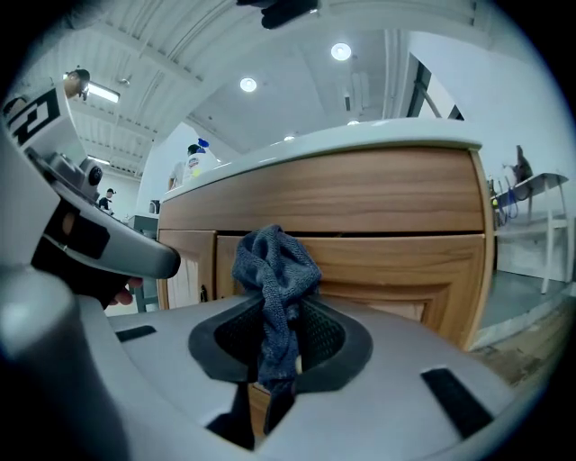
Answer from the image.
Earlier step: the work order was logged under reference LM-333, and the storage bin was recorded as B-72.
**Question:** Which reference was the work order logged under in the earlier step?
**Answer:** The work order was logged under reference LM-333.

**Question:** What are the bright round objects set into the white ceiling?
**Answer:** Ceiling lights

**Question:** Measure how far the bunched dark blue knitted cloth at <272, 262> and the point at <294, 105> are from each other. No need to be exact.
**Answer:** About 592 cm.

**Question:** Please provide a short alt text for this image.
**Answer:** A gripper holds a bunched piece of fabric in front of a wooden cabinet.

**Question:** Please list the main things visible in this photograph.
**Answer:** Gripper, cloth, wooden cabinet, countertop, bottles, ceiling lights, table

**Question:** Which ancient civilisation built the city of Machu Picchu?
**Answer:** The Inca

